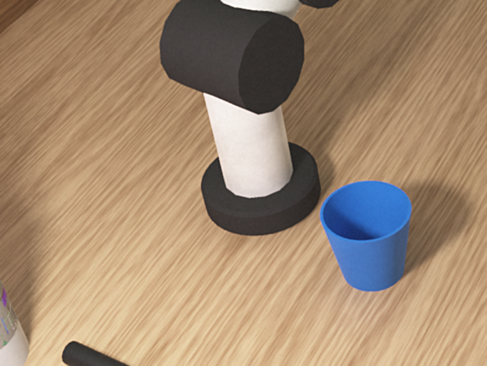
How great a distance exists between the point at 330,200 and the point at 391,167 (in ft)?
0.552

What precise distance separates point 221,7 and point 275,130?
0.146 metres

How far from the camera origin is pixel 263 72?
3.557ft

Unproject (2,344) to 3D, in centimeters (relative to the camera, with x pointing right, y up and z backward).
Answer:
(-23.6, -15.8, -108.4)

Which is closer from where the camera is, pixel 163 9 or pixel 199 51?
pixel 199 51

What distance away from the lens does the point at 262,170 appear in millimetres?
1176

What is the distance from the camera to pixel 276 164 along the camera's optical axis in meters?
1.181

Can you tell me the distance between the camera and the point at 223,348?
1.089 metres

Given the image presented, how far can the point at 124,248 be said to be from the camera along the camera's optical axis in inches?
48.27

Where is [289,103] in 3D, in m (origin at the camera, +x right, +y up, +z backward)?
(0.057, 0.099, -1.377)

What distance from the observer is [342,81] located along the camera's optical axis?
1.393 m

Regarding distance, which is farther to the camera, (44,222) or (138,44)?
(138,44)

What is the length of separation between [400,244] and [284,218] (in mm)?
159

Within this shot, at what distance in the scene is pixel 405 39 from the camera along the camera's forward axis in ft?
4.722

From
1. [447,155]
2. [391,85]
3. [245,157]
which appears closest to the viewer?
[245,157]

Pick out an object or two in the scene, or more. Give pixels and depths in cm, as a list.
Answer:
- cup (368, 222): 113.9 cm

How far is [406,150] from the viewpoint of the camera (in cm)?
126.9

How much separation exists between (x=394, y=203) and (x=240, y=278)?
0.591 ft
